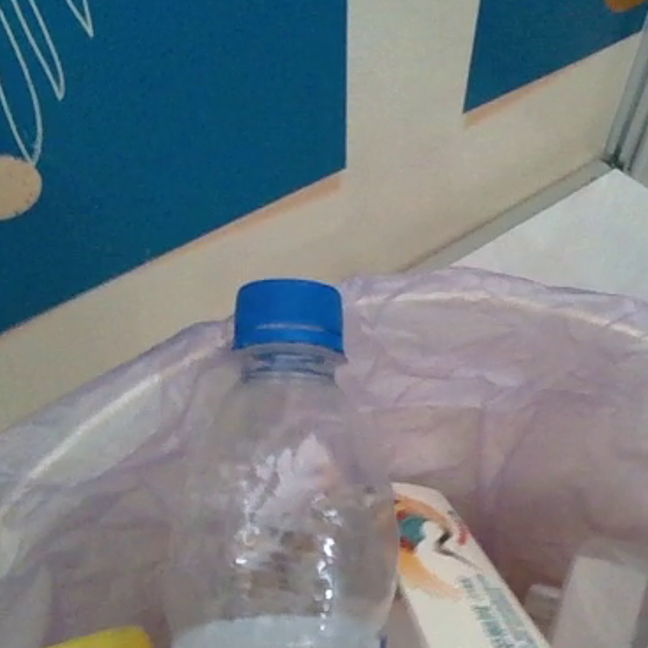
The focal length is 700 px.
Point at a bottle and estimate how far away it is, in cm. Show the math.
Location: (282, 578)
Edge pixels: (173, 554), (395, 556)
Span in pixels = √((395 − 173)² + (556 − 554)²) = 222 px
Real span ≈ 5.5 cm
Depth = focal length × real span / span in pixels = 700 × 5.5 / 222 = 17.3 cm
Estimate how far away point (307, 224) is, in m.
0.534
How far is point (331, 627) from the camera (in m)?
0.162
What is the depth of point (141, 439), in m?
0.180
